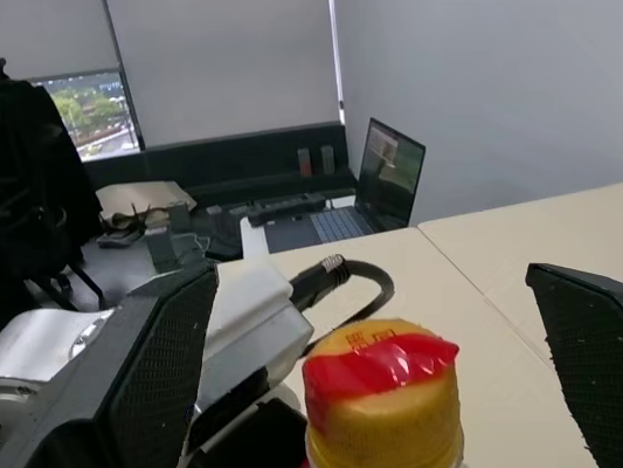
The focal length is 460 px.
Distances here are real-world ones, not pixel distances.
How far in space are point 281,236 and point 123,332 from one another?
0.914 m

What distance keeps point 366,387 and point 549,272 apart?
45 millimetres

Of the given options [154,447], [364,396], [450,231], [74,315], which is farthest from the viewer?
[450,231]

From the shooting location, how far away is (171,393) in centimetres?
7.6

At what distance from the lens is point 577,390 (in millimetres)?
84

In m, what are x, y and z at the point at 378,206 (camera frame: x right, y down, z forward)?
(0.143, -0.058, 0.992)

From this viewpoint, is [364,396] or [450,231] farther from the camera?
[450,231]

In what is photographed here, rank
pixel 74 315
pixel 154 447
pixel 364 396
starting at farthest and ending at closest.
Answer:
pixel 74 315 → pixel 364 396 → pixel 154 447

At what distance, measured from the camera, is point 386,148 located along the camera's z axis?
37.72 inches

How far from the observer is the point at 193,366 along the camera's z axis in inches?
3.42

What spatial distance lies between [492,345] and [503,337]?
0.018 metres

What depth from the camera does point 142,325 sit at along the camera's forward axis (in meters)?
0.071

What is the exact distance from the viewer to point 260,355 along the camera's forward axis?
130 mm

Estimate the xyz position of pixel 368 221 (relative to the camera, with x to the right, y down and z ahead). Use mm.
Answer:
(123, -25, 996)

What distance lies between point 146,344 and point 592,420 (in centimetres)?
7.7

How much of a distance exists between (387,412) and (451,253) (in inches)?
21.88

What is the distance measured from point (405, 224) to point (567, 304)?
85.8 cm

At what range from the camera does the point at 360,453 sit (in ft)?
0.297

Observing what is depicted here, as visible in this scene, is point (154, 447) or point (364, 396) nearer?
point (154, 447)

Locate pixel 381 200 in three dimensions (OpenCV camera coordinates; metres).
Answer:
(0.149, -0.070, 0.980)

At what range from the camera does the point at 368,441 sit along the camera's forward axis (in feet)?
0.292

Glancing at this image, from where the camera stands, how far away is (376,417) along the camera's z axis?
8.8cm
